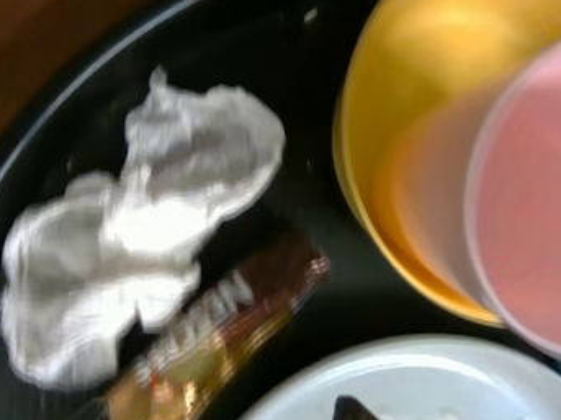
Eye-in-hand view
Please estimate how far the crumpled white napkin @ (144, 223) lies from the gold-brown wrapper @ (211, 344).
I get 5.3cm.
Quick check: how far is the spot at (236, 201) from the spot at (424, 141)?
Somewhere around 6.1cm.
Give me the range from the camera to the crumpled white napkin @ (144, 223).
Roughly 16.7cm from the viewpoint.
